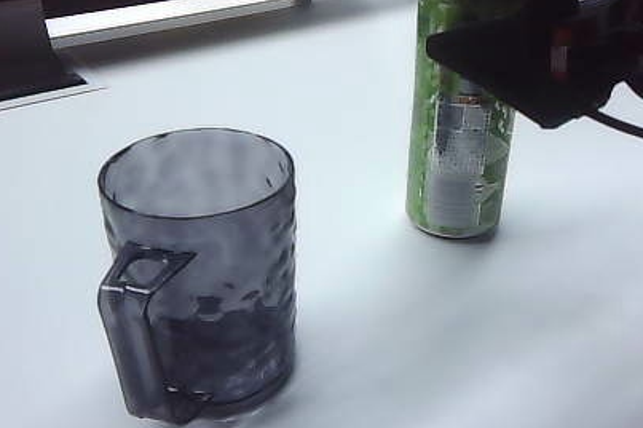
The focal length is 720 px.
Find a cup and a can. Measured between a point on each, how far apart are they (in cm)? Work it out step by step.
Cup: pixel (197, 291), depth ≈ 26.0 cm
Can: pixel (460, 147), depth ≈ 37.0 cm
Offset across the image ≈ 12.9 cm
Depth offset = 37.0 - 26.0 = 11.0 cm
Straight-line distance = √(offset across the image² + depth offset²) = √(12.9² + 11.0²) = 17.0 cm
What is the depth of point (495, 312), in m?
0.356
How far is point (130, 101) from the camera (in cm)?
59.1
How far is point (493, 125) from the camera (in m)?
0.369
